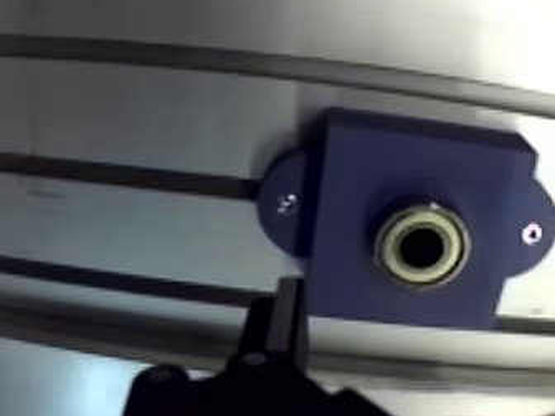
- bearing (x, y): [422, 246]
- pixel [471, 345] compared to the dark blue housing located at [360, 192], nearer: dark blue housing located at [360, 192]
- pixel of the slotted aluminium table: [61, 4]
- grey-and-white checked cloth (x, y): can't see any grey-and-white checked cloth
